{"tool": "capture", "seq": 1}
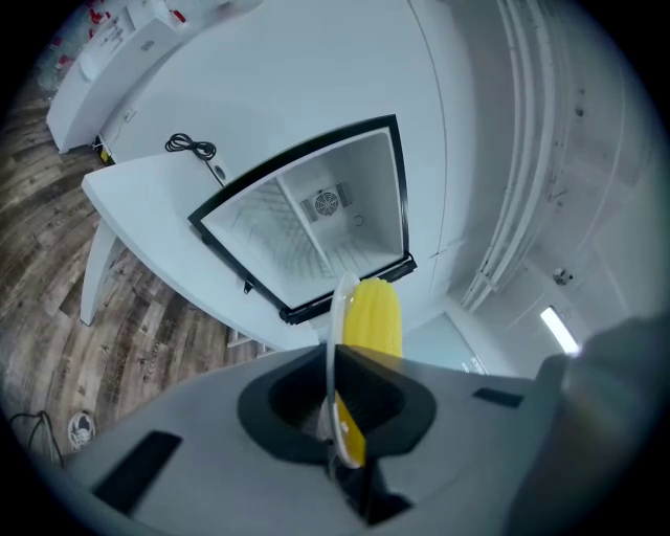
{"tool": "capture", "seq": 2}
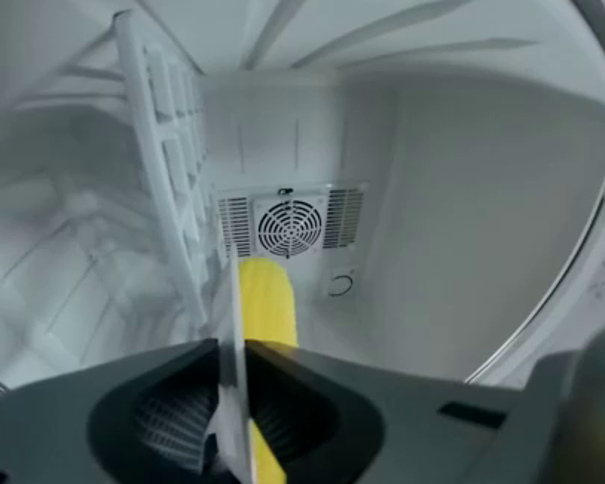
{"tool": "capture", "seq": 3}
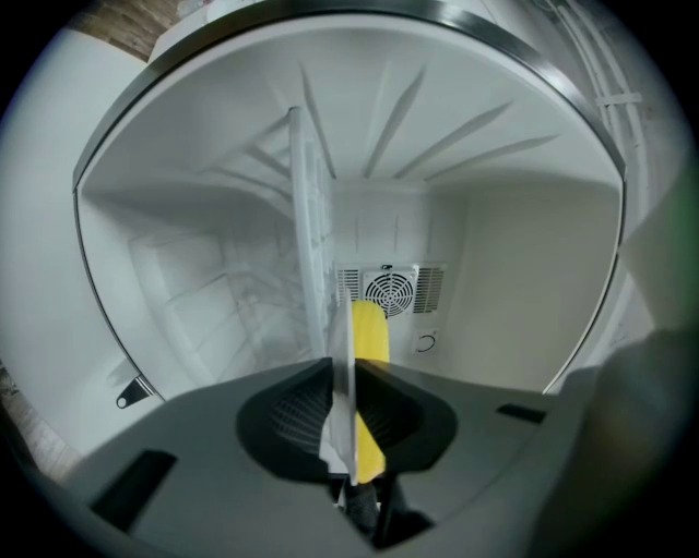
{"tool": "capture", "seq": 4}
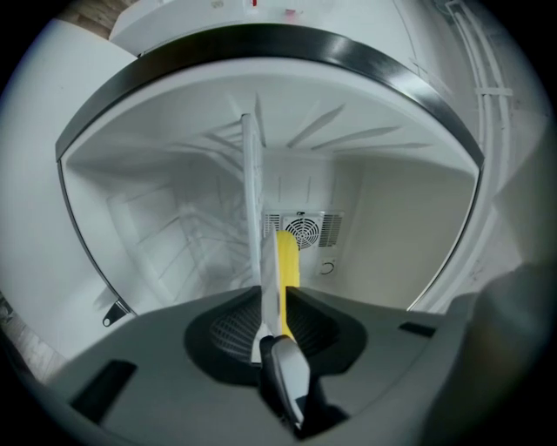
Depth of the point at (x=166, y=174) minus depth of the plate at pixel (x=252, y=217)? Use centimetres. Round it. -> It's 8 cm deeper.
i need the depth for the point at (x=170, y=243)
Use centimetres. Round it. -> Its depth is about 19 cm.
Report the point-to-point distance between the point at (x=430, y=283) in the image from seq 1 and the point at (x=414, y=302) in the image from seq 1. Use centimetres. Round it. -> 42 cm
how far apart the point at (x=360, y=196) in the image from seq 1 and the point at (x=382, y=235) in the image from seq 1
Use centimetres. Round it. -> About 16 cm, straight-line.
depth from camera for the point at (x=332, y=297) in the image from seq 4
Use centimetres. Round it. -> That's 7 cm.
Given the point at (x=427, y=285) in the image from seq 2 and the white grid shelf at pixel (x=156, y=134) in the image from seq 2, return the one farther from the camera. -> The point at (x=427, y=285) in the image from seq 2 lies farther out.
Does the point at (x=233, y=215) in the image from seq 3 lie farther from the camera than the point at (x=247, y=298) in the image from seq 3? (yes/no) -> no
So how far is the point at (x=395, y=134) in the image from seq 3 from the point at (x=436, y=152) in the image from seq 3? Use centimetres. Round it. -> Around 4 cm.
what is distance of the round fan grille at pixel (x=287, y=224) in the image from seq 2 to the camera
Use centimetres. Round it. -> Estimated at 27 cm.
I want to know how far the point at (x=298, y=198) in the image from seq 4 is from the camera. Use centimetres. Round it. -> It's about 26 cm away.
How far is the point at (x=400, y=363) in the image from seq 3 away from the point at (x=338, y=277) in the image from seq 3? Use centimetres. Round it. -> roughly 23 cm
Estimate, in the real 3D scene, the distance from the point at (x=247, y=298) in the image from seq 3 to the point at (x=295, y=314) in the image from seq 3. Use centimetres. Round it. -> 9 cm
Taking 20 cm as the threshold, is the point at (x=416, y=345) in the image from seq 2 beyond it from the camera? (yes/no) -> yes
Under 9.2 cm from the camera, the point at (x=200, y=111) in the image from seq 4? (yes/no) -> yes
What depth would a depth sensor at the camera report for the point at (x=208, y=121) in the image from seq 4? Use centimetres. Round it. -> 6 cm, roughly.
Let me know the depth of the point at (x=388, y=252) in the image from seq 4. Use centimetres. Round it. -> About 19 cm from the camera.
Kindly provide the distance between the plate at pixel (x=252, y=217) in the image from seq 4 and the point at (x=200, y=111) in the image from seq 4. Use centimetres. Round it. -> approx 7 cm
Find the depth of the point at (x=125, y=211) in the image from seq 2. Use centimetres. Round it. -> It's 20 cm away.
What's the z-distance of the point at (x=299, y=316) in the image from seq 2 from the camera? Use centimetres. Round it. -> The depth is 37 cm.
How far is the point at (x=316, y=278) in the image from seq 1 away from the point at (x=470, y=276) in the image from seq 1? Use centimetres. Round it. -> Roughly 324 cm.
